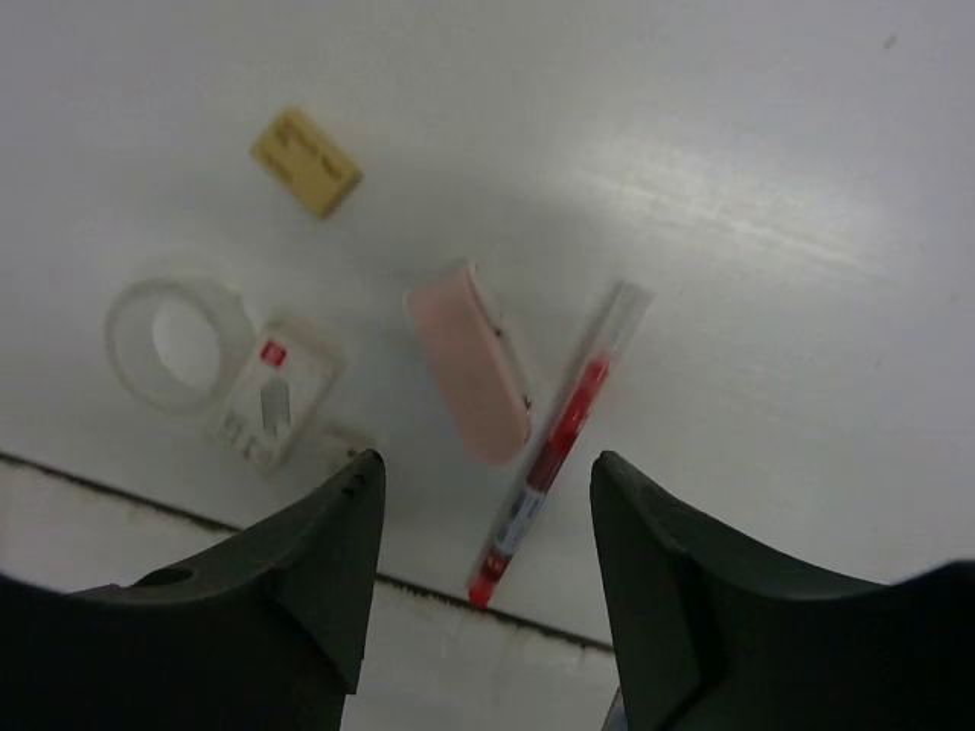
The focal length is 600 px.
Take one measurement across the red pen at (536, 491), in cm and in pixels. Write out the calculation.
Actual size ≈ 13.9 cm
Edges: (480, 605), (638, 286)
Apparent size = sqrt((638 - 480)^2 + (605 - 286)^2) = 356 px
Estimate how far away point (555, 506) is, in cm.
23.1
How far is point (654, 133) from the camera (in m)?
0.196
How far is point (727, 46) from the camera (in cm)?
18.7
